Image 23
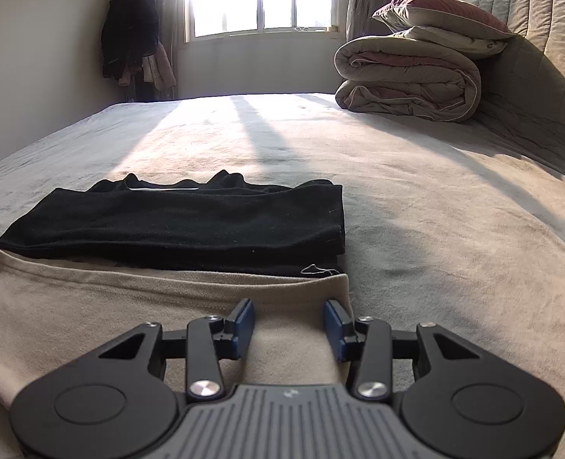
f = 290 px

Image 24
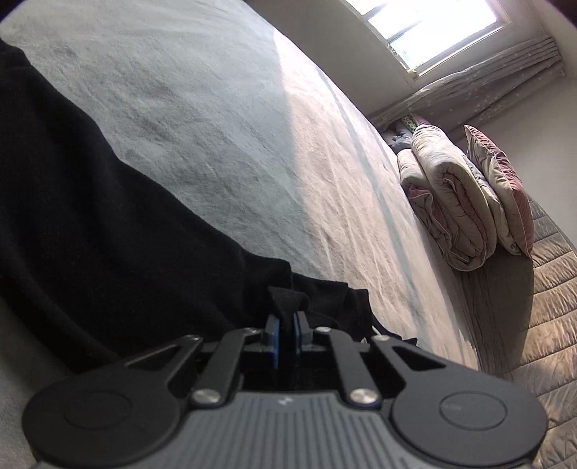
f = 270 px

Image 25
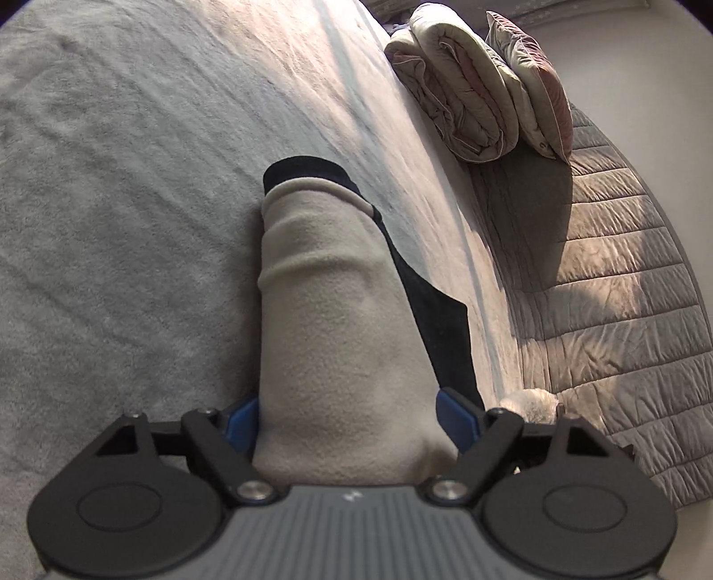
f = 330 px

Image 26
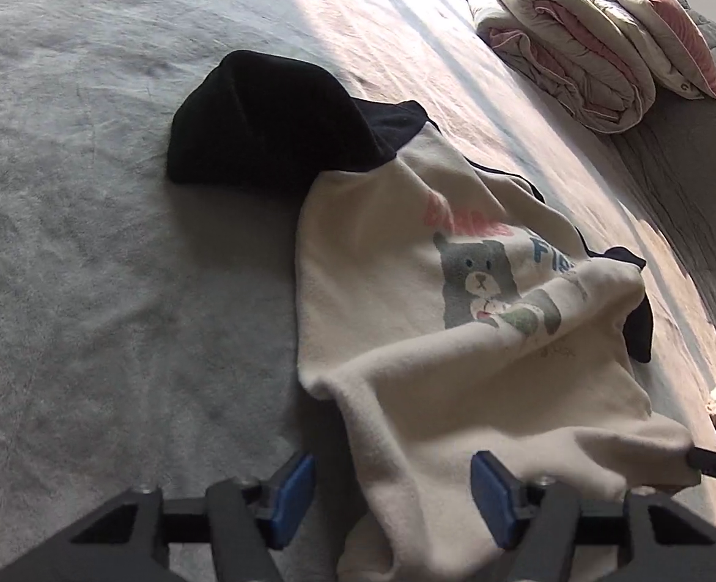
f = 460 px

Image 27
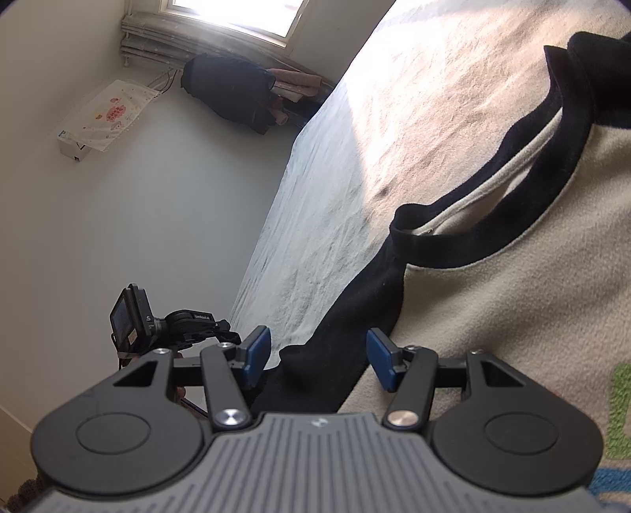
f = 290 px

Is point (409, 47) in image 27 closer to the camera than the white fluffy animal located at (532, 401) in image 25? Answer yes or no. Yes
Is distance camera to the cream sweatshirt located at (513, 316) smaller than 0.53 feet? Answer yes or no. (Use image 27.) Yes
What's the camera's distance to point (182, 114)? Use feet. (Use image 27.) Around 6.9 feet
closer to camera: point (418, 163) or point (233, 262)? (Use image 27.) Point (418, 163)
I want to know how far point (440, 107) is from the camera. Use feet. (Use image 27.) Around 0.8 feet
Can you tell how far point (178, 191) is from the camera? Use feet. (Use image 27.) Around 6.2 feet
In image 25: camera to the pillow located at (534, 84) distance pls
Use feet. Around 2.3 feet
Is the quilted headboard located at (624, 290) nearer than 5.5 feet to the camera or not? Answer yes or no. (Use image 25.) Yes
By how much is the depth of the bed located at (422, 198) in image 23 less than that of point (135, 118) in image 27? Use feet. 5.0 feet
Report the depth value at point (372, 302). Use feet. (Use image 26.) Around 0.8 feet
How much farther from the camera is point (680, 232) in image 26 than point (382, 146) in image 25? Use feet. 1.6 feet
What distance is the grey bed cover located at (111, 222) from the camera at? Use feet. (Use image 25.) Around 0.3 feet
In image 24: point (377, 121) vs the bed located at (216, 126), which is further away Point (377, 121)
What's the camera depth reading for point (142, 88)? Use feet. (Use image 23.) Around 7.2 feet
